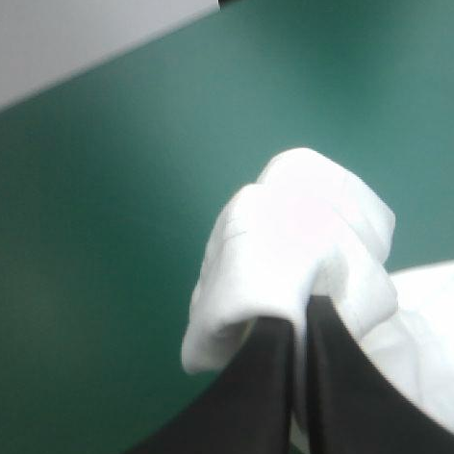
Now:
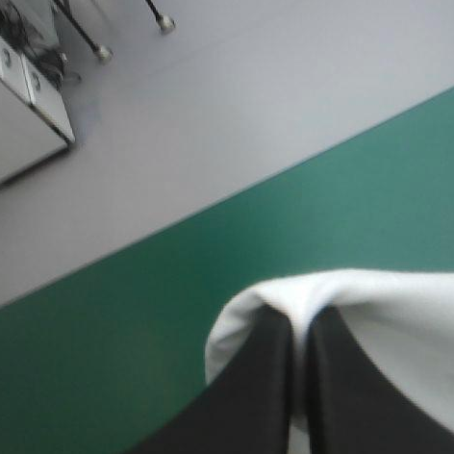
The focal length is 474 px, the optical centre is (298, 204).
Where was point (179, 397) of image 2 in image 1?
[64, 257]
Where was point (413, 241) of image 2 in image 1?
[299, 88]
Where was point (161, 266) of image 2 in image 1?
[23, 134]
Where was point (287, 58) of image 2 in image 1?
out of view
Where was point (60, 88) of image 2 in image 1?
out of view
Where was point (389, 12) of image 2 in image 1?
out of view
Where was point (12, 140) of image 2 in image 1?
out of view
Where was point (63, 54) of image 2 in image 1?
out of view
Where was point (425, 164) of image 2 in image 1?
[307, 14]
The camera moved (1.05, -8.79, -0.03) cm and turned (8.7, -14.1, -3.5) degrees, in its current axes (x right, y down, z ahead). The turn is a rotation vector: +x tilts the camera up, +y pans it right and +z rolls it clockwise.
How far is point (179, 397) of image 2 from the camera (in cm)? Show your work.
Match in image 1: (64, 257)
Lens distortion: small
Corrected for the turn = (64, 257) rotated by (-8.7, 14.1, 3.5) degrees = (187, 314)
Disparity in y = 314 - 397 = -83 px
Pixels from centre = 314 - 204 = 110 px
Depth = (focal length * move down - pixels from centre * move ahead) / disparity = (474 * (-8.79) - 110 * (-0.03)) / (-83) = (-4166.46 - (-3.3)) / (-83) = -4163.16 / (-83) = 50.2 cm
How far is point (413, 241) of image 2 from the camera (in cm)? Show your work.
Match in image 1: (299, 88)
Lens distortion: small
Corrected for the turn = (299, 88) rotated by (-8.7, 14.1, 3.5) degrees = (422, 164)
Disparity in y = 164 - 241 = -77 px
Pixels from centre = 164 - 204 = -40 px
Depth = (focal length * move down - pixels from centre * move ahead) / disparity = (474 * (-8.79) - (-40) * (-0.03)) / (-77) = (-4166.46 - 1.2) / (-77) = -4167.66 / (-77) = 54.1 cm
